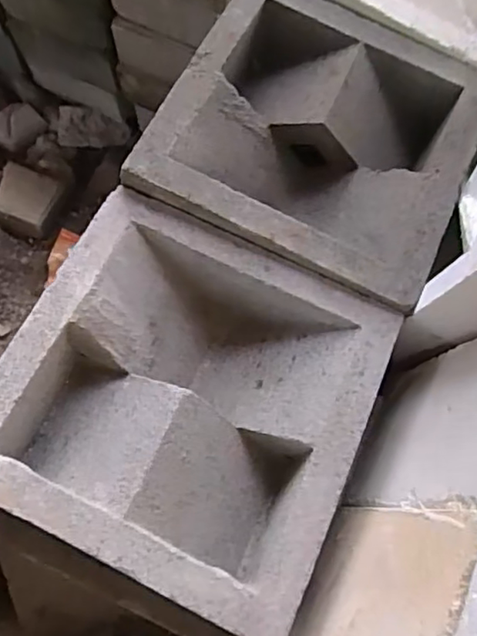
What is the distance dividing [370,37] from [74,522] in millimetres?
379

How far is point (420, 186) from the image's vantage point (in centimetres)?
40.5

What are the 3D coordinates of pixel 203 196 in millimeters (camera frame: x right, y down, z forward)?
(-22, -75, 374)

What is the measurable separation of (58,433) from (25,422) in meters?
0.030

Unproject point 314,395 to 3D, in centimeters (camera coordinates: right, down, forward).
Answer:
(4.4, 4.4, 36.3)

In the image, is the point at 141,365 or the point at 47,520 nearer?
the point at 47,520

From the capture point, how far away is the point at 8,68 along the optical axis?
1107mm

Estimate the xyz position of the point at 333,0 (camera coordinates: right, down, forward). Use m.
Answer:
(0.070, -0.234, 0.438)

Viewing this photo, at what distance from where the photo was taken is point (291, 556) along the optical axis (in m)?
0.325

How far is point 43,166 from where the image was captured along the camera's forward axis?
109.7 centimetres

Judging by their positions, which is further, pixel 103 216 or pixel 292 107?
pixel 292 107

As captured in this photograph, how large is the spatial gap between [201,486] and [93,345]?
0.104m

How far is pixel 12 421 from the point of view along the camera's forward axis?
0.342m

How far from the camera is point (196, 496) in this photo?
1.166 feet

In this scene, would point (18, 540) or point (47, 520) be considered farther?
point (18, 540)

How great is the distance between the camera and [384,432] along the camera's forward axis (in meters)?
0.412

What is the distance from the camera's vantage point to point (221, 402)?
1.291 feet

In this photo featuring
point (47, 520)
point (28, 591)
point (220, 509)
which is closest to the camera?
point (47, 520)

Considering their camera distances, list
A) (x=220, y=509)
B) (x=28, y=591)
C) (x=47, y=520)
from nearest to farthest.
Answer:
(x=47, y=520) < (x=220, y=509) < (x=28, y=591)

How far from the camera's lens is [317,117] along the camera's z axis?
0.416 metres

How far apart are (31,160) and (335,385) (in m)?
0.949

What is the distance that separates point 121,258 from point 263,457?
154mm

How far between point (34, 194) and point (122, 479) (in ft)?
2.808
